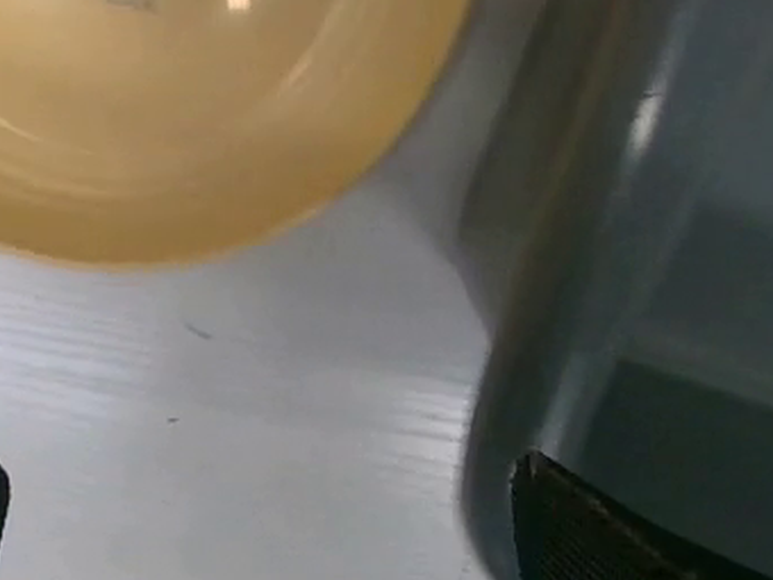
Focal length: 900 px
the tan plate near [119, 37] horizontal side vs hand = left
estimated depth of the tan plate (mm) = 256
